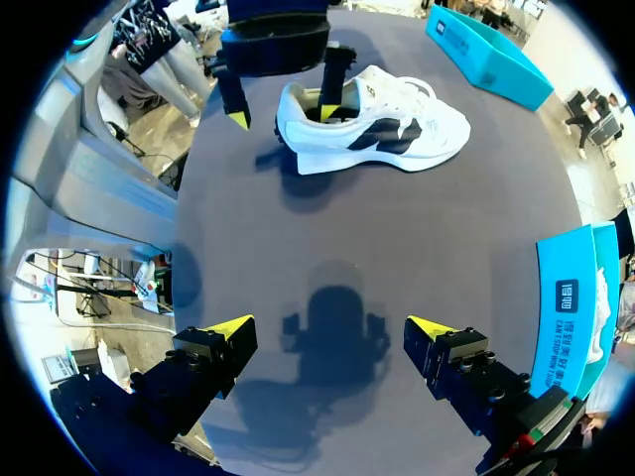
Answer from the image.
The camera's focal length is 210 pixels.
Point (340, 129) sits 205 millimeters from the camera.
Point (439, 254) lies at roughly 256 millimeters from the camera.
The real-world distance between point (392, 339) and point (278, 212) is approximately 226 millimeters.
